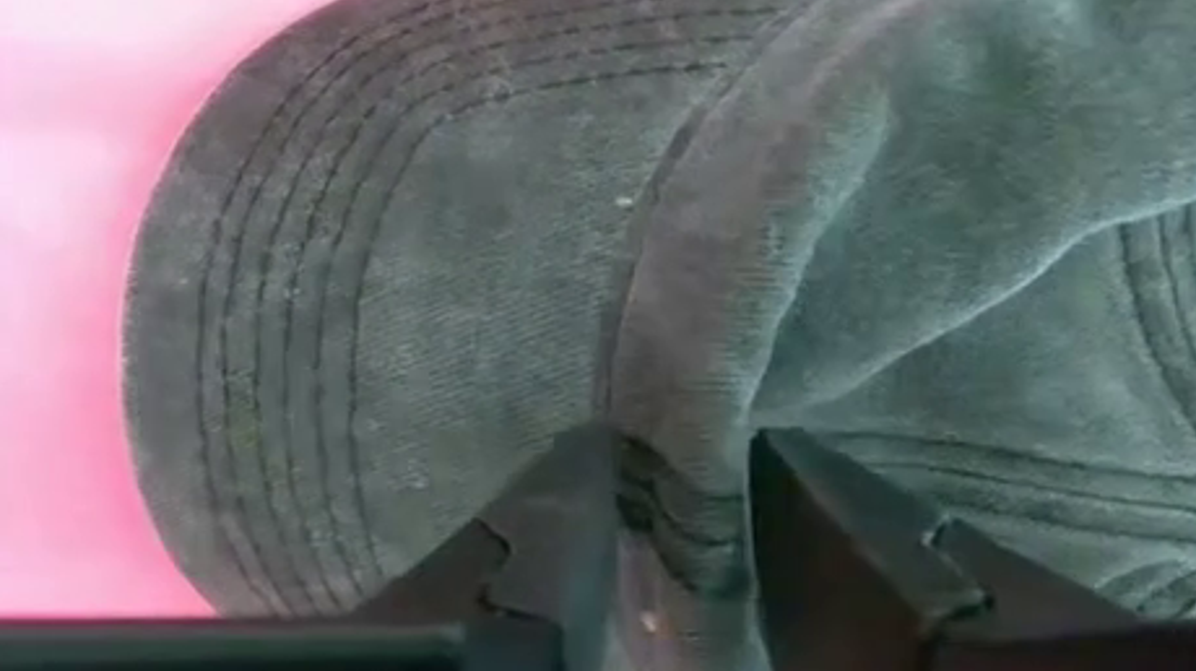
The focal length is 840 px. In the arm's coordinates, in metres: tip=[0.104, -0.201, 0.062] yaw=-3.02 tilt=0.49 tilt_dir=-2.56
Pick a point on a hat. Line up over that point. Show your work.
Hat: pixel (542, 243)
Spot straight below the gripper: (676, 444)
Offset right in the image ≈ -0.012 m
Offset up in the image ≈ 0.026 m
Image right, in the arm's axes = (cos(yaw), sin(yaw)) = (cos(-3.02), sin(-3.02)) = (-0.993, -0.121)
Image up, in the arm's axes = (-sin(yaw), cos(yaw)) = (0.121, -0.993)
Move = offset right × image right + offset up × image up = -0.012 × (-0.993, -0.121) + 0.026 × (0.121, -0.993) = (0.015, -0.024) m
Target = tip + move = (0.104, -0.201) + (0.015, -0.024) = (0.119, -0.225) m
Distance to move = √(0.015² + (-0.024)²) = 0.028 m
Lined up before the move (within 0.02 m)? 0.028 ≥ 0.02, so no
